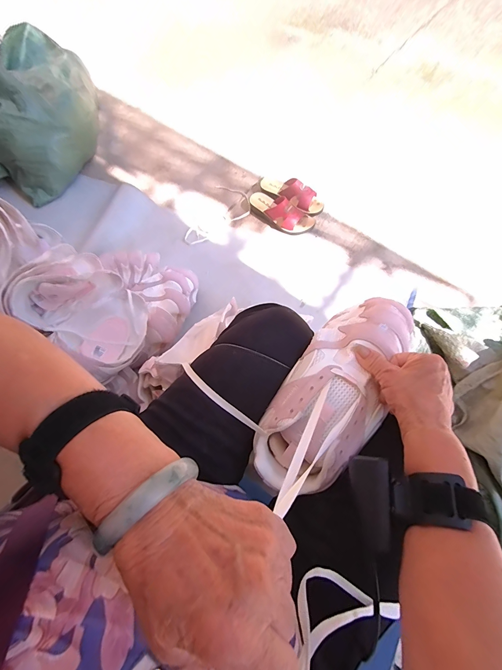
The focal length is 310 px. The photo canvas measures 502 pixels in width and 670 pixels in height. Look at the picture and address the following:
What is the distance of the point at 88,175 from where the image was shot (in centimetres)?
113.8

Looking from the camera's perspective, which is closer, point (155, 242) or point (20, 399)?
point (20, 399)

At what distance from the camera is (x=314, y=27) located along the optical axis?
1430mm

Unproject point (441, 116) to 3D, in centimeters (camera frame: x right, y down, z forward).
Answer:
(76.6, -87.6, 125.2)

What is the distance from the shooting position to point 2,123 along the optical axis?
0.901 meters

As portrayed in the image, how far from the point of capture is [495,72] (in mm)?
1317

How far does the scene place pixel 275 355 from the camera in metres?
0.371

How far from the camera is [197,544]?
6.11 inches

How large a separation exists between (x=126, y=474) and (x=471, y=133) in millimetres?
1689

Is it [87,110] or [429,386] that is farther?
[87,110]

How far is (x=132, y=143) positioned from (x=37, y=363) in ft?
4.147

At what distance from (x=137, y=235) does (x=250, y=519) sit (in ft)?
3.275

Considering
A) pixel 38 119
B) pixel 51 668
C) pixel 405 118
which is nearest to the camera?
pixel 51 668

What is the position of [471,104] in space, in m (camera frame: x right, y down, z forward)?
(0.916, -0.960, 1.296)

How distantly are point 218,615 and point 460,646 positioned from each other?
158mm

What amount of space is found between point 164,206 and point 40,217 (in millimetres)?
427

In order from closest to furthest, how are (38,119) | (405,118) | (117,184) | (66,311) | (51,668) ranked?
(51,668), (66,311), (38,119), (117,184), (405,118)

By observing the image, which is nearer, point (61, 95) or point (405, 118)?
point (61, 95)

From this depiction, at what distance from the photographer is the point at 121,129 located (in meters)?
1.221

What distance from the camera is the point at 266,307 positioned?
1.351 ft

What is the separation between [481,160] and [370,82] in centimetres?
55.7

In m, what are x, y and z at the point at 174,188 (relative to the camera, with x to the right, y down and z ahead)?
(-0.268, -0.513, 1.093)

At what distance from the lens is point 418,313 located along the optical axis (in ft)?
2.782
